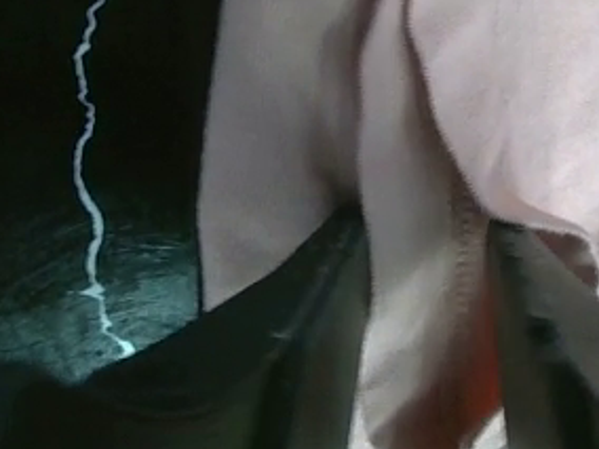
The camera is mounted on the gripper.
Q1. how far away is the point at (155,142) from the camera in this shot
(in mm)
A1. It's about 128 millimeters away.

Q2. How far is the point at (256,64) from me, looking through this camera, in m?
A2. 0.12 meters, roughly.

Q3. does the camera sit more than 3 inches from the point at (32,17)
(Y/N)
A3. Y

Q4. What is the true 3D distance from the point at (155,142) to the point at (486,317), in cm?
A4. It comes to 7 centimeters.

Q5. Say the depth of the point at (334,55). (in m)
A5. Roughly 0.13 meters from the viewpoint.

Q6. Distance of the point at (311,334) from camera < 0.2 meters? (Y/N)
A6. Y

